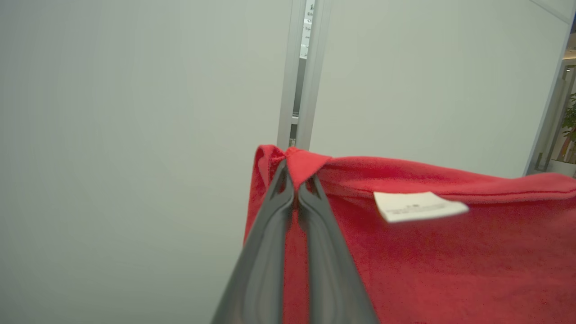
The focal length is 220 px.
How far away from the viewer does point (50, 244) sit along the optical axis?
1.439 feet

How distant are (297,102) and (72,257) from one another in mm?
628

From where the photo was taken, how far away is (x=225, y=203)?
0.53 metres

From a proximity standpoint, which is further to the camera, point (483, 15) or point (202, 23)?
point (483, 15)

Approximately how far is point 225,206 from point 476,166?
842 mm

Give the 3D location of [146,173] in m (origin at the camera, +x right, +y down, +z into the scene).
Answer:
(-0.313, 0.047, 0.472)

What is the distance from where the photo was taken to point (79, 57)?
15.61 inches

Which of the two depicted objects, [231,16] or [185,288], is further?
[185,288]

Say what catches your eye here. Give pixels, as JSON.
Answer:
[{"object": "white label", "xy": [418, 206]}, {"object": "garment", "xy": [450, 252]}]

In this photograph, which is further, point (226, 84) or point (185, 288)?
point (185, 288)

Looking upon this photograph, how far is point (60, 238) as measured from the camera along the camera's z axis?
0.44 m

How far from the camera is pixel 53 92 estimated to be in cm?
39.6

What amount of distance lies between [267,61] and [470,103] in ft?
2.15

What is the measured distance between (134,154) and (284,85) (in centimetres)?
36.3

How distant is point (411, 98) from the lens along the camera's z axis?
619 millimetres

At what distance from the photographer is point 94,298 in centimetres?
49.0

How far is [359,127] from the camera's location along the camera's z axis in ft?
1.96

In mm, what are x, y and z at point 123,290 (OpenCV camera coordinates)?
(-405, 336, 505)
